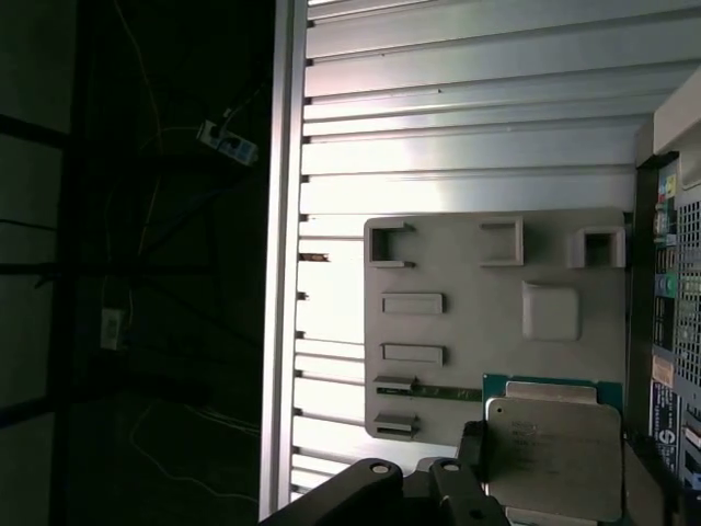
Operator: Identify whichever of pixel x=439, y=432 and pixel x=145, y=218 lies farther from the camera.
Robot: pixel x=145, y=218
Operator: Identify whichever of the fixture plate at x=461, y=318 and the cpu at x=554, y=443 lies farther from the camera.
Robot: fixture plate
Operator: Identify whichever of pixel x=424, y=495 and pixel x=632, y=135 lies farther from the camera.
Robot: pixel x=632, y=135
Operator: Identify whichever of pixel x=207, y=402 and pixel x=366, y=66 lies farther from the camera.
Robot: pixel x=207, y=402
